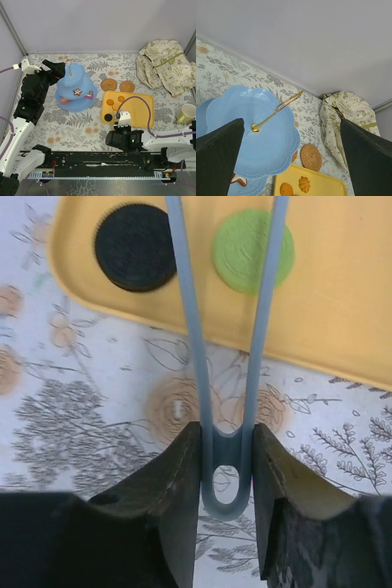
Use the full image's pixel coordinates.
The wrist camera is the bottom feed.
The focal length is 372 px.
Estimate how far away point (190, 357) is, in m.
0.202
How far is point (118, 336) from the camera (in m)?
0.203
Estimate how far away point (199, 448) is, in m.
0.124
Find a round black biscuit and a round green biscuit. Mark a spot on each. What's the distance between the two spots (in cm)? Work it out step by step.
Round black biscuit: pixel (134, 247), depth ≈ 19.0 cm
Round green biscuit: pixel (252, 250), depth ≈ 19.7 cm
Offset in the image plane ≈ 6.1 cm
Depth offset = 19.7 − 19.0 = 0.7 cm
Total distance = √(offset in the image plane² + depth offset²) = √(6.1² + 0.7²) = 6.1 cm
